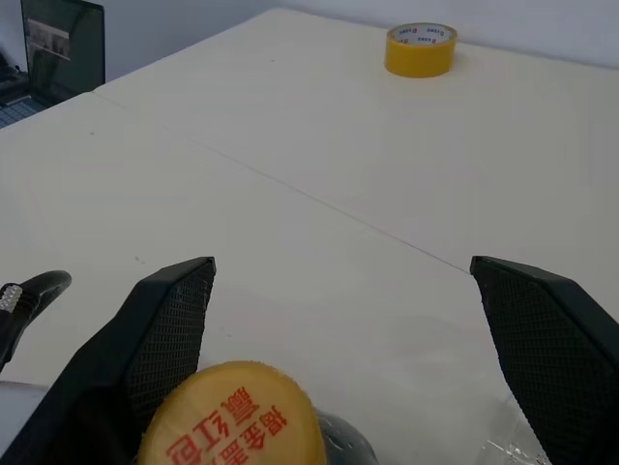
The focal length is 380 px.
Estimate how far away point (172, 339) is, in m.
0.073
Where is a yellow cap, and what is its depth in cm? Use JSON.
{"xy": [237, 412], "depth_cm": 6.6}
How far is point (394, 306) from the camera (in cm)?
25.2
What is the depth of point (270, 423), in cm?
6.5
